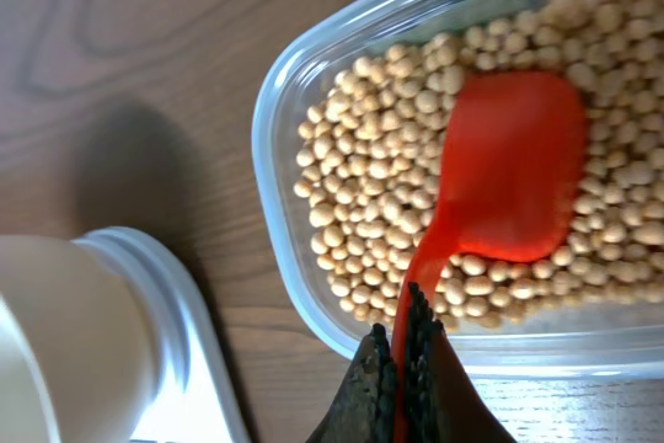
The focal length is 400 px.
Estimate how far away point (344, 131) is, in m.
0.146
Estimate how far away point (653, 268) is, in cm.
11.3
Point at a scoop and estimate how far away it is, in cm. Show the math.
Position in the image: (514, 137)
Edge pixels: (434, 217), (551, 251)
Size in the image = √((551 − 434)² + (251 − 217)²) = 122 px
Actual size ≈ 3.6 cm
Distance from the camera = focal length × actual size / size in the image = 400 × 3.6 / 122 = 11.8 cm
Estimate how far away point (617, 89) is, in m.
0.109
